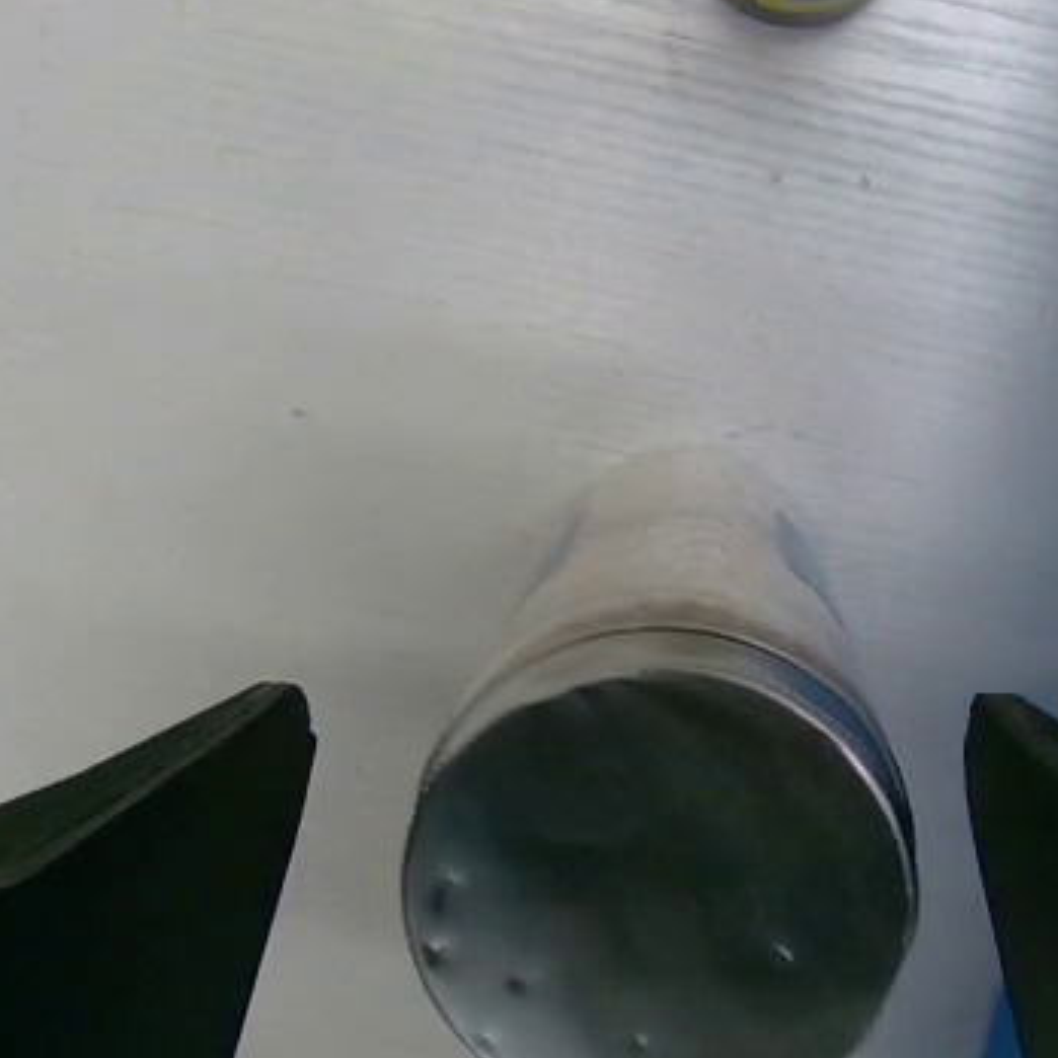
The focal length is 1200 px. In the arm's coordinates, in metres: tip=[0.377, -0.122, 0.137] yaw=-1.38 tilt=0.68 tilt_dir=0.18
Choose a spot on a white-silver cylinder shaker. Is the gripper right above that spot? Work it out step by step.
White-silver cylinder shaker: at (661, 937)
Where the gripper would land: (630, 717)
Error right in the picture ≈ 0.004 m
Error up in the picture ≈ -0.017 m
Picture right, in the arm's axes = (cos(yaw), sin(yaw)) = (cos(-1.38), sin(-1.38)) = (0.190, -0.982)
Picture up, in the arm's axes = (-sin(yaw), cos(yaw)) = (0.982, 0.190)
Move = error right × picture right + error up × picture up = 0.004 × (0.190, -0.982) + (-0.017) × (0.982, 0.190) = (-0.016, -0.007) m
Goal = tip + move = (0.377, -0.122) + (-0.016, -0.007) = (0.361, -0.129) m
Distance to move = √((-0.016)² + (-0.007)²) = 0.017 m
Lined up (within 0.02 m)? 0.017 < 0.02, so yes
